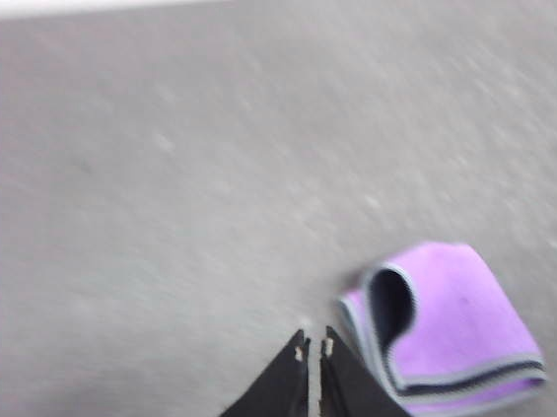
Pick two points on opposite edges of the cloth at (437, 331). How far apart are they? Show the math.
Actual size ≈ 12.5 cm
Edges: (392, 256), (485, 410)
Size in the image = √((485 − 392)² + (410 − 256)²) = 180 px
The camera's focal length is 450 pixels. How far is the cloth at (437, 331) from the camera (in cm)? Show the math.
Depth = focal length × actual size / size in the image = 450 × 12.5 / 180 = 31.2 cm
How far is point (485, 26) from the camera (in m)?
0.67
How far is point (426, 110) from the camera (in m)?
0.53
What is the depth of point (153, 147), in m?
0.45
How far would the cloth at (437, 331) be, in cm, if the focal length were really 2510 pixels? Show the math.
Depth = focal length × actual size / size in the image = 2510 × 12.5 / 180 = 174.3 cm
